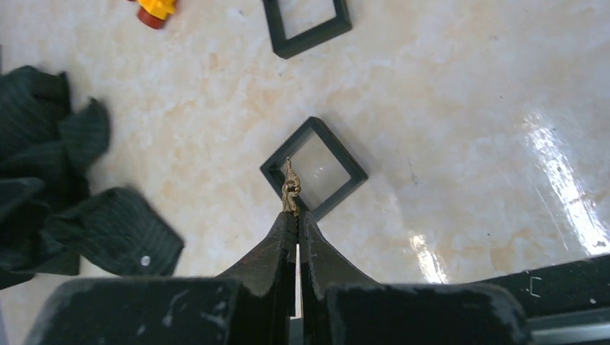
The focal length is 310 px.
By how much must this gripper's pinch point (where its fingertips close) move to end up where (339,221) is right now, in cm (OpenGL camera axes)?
(3.4, -2.1, -12.3)

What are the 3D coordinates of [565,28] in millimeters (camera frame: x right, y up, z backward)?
(166, 93, -196)

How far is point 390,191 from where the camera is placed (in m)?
0.251

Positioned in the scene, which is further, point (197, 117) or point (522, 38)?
point (197, 117)

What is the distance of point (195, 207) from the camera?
1.155ft

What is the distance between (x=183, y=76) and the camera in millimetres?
353

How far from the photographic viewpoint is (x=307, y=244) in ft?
0.326

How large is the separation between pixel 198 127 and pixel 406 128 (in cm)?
22.2

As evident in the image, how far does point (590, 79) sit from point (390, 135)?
12.7cm

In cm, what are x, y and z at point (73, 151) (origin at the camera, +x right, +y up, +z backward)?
(-32.1, 3.2, -42.5)

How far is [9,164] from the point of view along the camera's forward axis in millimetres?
410

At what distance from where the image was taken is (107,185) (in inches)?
16.85

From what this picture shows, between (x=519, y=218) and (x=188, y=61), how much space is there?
349 mm

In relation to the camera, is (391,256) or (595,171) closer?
(595,171)

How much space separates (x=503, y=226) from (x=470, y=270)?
4.0cm

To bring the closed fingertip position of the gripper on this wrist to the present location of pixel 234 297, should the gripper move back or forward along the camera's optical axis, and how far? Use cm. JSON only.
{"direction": "back", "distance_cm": 11.5}

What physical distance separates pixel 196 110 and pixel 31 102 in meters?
0.262

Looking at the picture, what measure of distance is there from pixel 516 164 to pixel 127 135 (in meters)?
0.426

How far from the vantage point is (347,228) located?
26.9 centimetres

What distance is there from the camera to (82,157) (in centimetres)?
43.1

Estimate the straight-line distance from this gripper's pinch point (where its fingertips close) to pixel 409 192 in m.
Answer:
0.129

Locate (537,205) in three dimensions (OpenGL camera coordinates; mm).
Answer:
(156, -21, -207)

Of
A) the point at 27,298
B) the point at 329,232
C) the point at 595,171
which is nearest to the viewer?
the point at 595,171

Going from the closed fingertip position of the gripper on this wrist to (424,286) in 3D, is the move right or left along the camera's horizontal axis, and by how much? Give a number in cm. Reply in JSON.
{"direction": "right", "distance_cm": 1.7}

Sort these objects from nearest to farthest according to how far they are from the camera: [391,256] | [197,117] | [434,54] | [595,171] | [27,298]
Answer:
1. [595,171]
2. [434,54]
3. [391,256]
4. [197,117]
5. [27,298]

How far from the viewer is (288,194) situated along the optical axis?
14.7cm
